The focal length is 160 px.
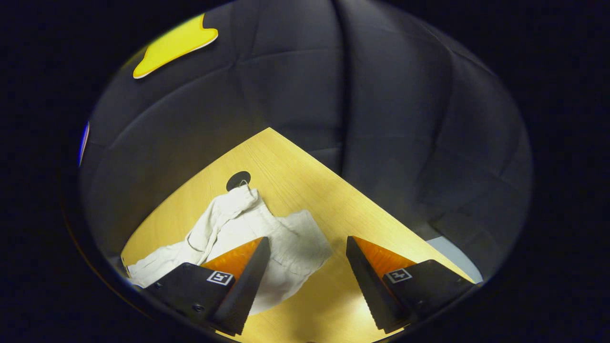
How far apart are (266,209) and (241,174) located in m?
0.136

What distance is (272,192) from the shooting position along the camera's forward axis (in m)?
0.260

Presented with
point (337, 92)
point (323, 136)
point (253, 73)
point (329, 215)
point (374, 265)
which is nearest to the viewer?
point (374, 265)

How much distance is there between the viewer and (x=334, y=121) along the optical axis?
0.425 m

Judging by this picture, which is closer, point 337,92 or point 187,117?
point 187,117

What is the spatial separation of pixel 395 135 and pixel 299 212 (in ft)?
1.059

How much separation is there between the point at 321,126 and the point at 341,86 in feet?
0.511

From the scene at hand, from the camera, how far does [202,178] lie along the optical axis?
335mm

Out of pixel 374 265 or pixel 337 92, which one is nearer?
pixel 374 265

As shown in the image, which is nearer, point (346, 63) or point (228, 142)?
point (346, 63)

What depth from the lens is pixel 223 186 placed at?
300mm

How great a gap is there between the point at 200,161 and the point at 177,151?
79mm

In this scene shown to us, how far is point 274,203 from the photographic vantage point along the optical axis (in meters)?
0.241

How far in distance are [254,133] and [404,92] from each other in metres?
0.413

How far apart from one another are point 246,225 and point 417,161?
0.451 metres

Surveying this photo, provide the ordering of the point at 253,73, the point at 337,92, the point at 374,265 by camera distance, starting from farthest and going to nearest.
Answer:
the point at 337,92 → the point at 253,73 → the point at 374,265

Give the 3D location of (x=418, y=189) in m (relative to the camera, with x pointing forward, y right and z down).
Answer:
(0.388, 0.357, 0.051)

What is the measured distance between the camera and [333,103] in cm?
37.9

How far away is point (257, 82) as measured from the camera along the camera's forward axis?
28.5 centimetres

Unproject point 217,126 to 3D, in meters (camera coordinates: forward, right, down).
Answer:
(0.300, -0.210, -0.130)

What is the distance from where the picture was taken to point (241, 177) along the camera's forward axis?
30.6cm

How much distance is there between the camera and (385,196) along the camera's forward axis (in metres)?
0.465

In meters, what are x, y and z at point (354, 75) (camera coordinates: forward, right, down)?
(0.274, 0.117, -0.271)
